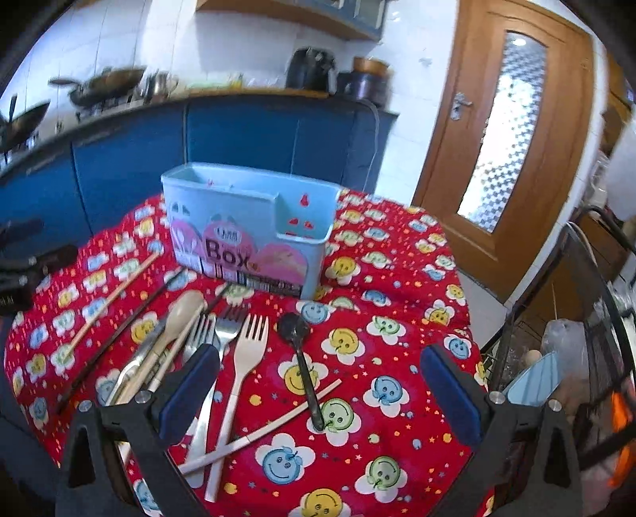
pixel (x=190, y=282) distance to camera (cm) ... 24.8
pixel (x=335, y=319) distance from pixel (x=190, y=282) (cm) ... 16.6
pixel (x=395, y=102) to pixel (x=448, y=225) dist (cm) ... 86.3
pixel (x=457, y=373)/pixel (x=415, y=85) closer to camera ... pixel (x=457, y=373)
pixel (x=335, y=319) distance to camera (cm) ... 23.7
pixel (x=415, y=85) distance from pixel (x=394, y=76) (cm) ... 16.0
